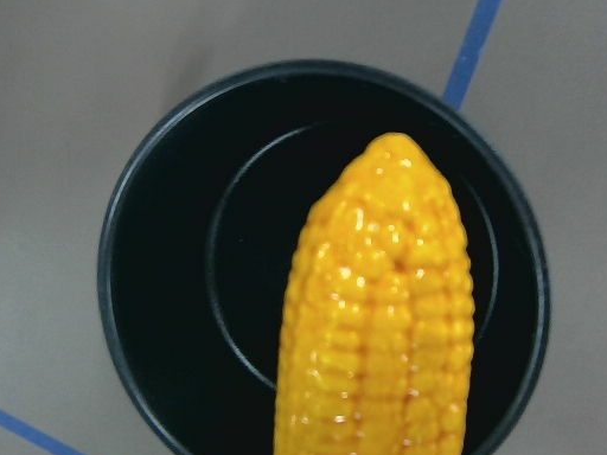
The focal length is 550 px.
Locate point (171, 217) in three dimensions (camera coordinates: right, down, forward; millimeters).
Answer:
(-64, -5, 265)

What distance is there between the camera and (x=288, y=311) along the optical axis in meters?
0.143

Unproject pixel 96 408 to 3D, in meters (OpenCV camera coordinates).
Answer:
(-0.128, 0.112, 0.333)

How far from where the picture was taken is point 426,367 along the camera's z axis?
0.135 meters

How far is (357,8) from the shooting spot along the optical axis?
0.278m

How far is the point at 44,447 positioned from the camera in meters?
0.346

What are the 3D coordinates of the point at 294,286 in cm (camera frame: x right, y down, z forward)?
(-0.2, 1.5, 14.2)

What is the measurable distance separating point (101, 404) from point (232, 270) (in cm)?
12.6

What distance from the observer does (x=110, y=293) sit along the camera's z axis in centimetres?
23.0

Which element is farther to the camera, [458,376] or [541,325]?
[541,325]

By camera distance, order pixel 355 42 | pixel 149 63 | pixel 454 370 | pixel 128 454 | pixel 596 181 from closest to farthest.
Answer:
1. pixel 454 370
2. pixel 596 181
3. pixel 355 42
4. pixel 149 63
5. pixel 128 454

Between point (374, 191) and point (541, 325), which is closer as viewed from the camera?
point (374, 191)

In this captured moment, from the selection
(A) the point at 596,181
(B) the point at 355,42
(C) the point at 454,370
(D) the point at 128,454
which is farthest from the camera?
(D) the point at 128,454

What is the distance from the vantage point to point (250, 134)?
26.8 centimetres

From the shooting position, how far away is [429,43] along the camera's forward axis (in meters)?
0.270

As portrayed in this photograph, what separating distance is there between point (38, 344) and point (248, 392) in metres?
0.152

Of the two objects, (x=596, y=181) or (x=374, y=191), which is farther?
(x=596, y=181)

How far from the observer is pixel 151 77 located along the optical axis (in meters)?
0.309

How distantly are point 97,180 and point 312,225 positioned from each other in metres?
0.220

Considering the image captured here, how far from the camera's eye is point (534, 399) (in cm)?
26.7

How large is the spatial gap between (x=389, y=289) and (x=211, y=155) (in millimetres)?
153

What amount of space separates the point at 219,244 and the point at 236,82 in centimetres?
11.6

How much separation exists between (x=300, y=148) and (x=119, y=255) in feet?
0.352
